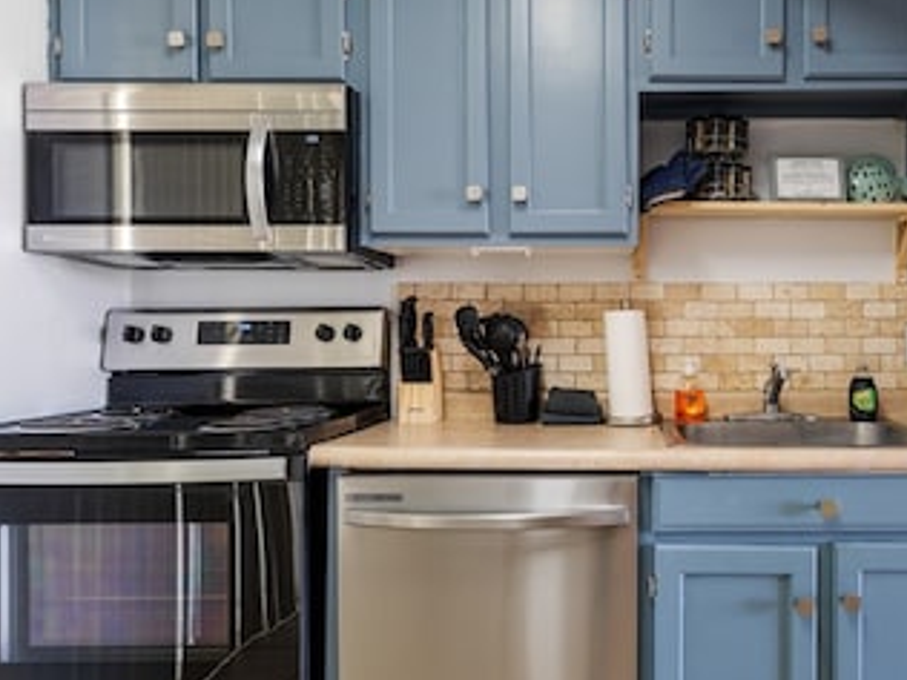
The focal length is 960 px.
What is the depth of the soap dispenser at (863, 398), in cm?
255.9
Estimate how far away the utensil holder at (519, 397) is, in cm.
249.4
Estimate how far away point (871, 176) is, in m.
2.502
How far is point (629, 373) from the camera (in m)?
2.453
